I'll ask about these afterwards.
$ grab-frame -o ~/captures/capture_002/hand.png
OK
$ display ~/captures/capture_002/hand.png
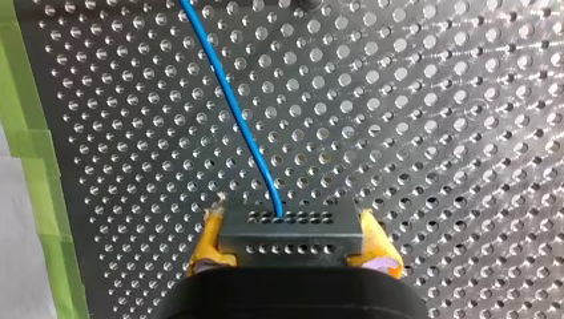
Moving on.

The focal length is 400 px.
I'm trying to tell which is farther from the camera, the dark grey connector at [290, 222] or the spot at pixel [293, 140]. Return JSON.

{"estimate": "spot at pixel [293, 140]"}

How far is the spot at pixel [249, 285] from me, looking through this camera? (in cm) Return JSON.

{"estimate_cm": 8.1}

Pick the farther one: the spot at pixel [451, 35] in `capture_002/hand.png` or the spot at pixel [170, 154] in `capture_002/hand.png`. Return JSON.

{"estimate": "spot at pixel [170, 154] in `capture_002/hand.png`"}

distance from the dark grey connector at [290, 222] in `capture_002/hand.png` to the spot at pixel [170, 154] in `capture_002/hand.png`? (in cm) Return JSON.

{"estimate_cm": 25.4}

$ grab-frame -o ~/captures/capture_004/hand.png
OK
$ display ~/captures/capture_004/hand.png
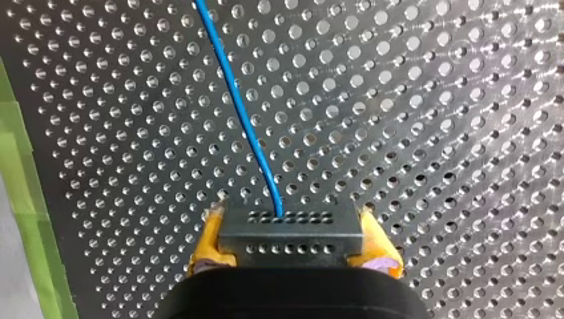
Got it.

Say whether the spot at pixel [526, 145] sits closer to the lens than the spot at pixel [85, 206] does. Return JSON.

{"estimate": true}

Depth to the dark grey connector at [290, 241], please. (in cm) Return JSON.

{"estimate_cm": 11.2}

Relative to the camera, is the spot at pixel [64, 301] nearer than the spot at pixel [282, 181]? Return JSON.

{"estimate": false}

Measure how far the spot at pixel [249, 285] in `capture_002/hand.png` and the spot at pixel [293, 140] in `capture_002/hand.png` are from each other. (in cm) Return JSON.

{"estimate_cm": 24.5}

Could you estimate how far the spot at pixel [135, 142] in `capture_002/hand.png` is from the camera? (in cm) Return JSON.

{"estimate_cm": 35.5}

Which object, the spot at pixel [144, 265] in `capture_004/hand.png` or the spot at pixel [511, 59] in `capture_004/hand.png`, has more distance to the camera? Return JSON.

{"estimate": "spot at pixel [144, 265] in `capture_004/hand.png`"}

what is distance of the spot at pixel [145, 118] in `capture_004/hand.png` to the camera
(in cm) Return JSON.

{"estimate_cm": 33.3}

